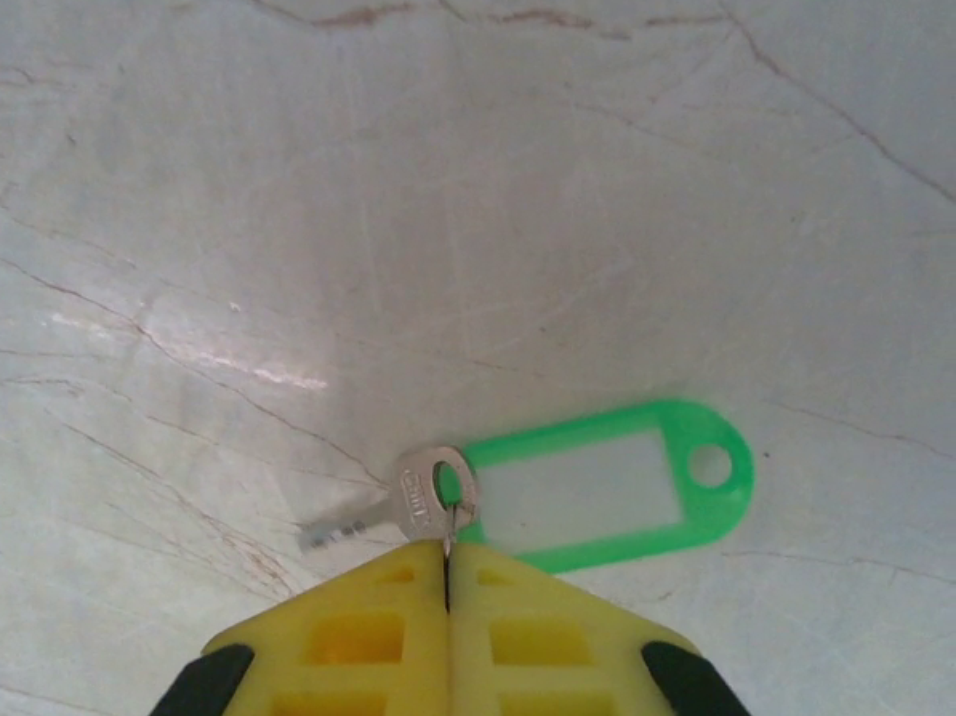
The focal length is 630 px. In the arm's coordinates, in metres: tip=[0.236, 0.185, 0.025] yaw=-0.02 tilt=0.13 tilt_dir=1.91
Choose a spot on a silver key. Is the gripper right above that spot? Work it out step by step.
Silver key: pixel (410, 498)
Where the gripper would land: (449, 518)
Error right in the image ≈ -0.006 m
Error up in the image ≈ 0.003 m
Image right, in the arm's axes = (cos(yaw), sin(yaw)) = (cos(-0.02), sin(-0.02)) = (1.000, -0.020)
Image up, in the arm's axes = (-sin(yaw), cos(yaw)) = (0.020, 1.000)
Move = error right × image right + error up × image up = -0.006 × (1.000, -0.020) + 0.003 × (0.020, 1.000) = (-0.006, 0.003) m
New position = tip + move = (0.236, 0.185) + (-0.006, 0.003) = (0.230, 0.188) m
Length of the move = √((-0.006)² + 0.003²) = 0.007 m
Lined up (within 0.02 m)? 0.007 < 0.02, so yes
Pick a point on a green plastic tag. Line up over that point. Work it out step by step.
Green plastic tag: pixel (612, 489)
Where the gripper would land: (449, 518)
Error right in the image ≈ 0.027 m
Error up in the image ≈ 0.007 m
Image right, in the arm's axes = (cos(yaw), sin(yaw)) = (cos(-0.02), sin(-0.02)) = (1.000, -0.020)
Image up, in the arm's axes = (-sin(yaw), cos(yaw)) = (0.020, 1.000)
Move = error right × image right + error up × image up = 0.027 × (1.000, -0.020) + 0.007 × (0.020, 1.000) = (0.027, 0.006) m
New position = tip + move = (0.236, 0.185) + (0.027, 0.006) = (0.263, 0.191) m
Length of the move = √(0.027² + 0.006²) = 0.028 m
Lined up already (within 0.02 m)? 0.028 ≥ 0.02, so no
